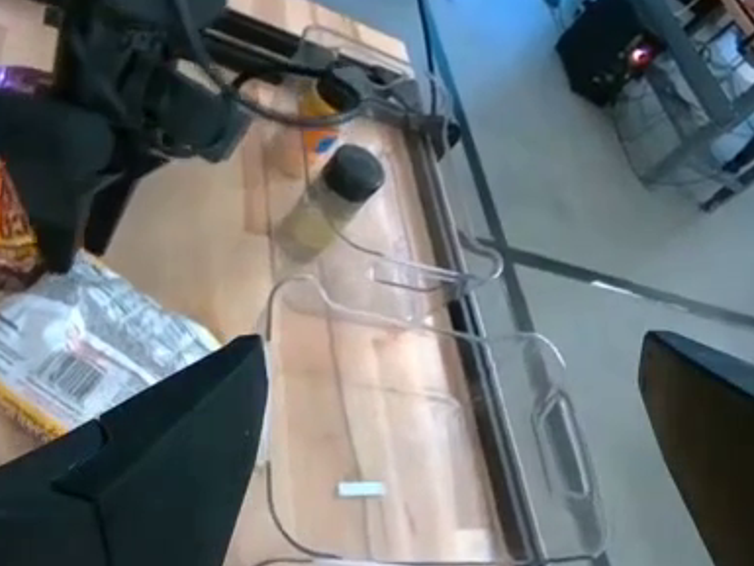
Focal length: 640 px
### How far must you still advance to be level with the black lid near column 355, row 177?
0.386 m

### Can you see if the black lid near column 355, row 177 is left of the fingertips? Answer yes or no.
yes

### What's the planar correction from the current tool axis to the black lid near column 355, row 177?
0.053 m left / 0.057 m down

